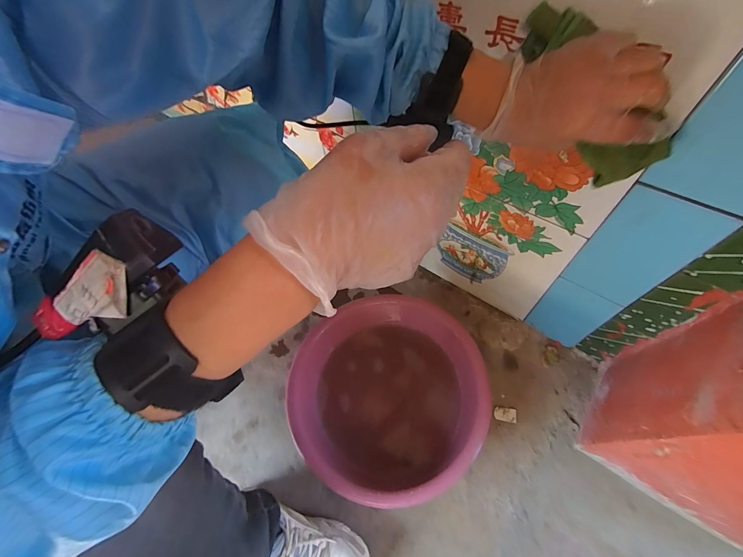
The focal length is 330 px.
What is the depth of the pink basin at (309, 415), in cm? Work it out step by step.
Endpoints: (388, 294), (388, 508)
Physical size ≈ 39.6 cm
Size in pixels = 508 - 294 = 214 px
Depth = focal length · physical size / size in pixels = 330 · 39.6 / 214 = 61.1 cm
